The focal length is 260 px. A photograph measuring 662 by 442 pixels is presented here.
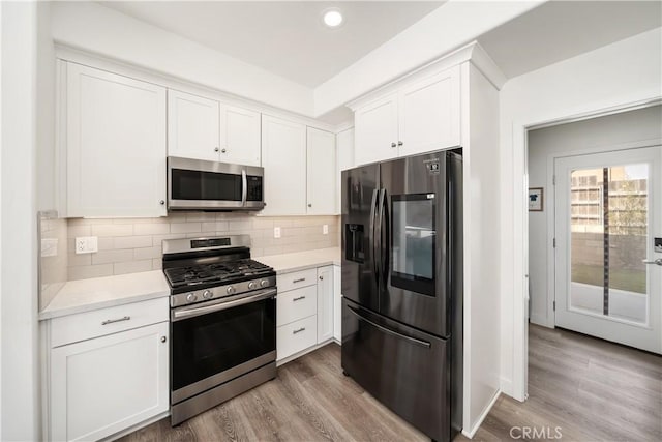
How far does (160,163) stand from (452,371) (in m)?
2.52

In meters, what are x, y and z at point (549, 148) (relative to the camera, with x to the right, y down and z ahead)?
(2.69, -0.89, 3.25)

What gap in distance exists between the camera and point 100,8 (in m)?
1.78

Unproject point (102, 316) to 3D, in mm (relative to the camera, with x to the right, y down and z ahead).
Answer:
(-1358, 567, 1575)

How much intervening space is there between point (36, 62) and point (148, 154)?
2.42ft

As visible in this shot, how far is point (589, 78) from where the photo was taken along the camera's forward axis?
1.77 metres

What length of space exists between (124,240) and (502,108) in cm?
323

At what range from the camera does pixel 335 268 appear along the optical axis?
110 inches

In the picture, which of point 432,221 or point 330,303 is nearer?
point 432,221

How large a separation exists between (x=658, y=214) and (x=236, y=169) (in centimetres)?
407

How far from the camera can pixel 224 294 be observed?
1952 millimetres

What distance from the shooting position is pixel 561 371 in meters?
2.40

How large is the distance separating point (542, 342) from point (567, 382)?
81 cm

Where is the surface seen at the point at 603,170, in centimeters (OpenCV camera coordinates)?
(299, -56, 290)

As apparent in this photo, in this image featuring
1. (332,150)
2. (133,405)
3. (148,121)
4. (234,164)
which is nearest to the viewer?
(133,405)

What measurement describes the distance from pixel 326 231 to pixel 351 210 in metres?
1.38

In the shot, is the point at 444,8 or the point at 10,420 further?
the point at 444,8

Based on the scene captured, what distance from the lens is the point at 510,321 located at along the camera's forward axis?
208 centimetres

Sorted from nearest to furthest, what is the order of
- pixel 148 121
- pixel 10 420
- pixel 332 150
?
pixel 10 420 < pixel 148 121 < pixel 332 150

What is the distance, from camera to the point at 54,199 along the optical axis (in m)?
1.67

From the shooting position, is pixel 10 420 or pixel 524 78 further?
pixel 524 78

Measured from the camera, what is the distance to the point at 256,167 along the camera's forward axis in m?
2.48

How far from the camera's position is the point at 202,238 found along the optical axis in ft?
8.09
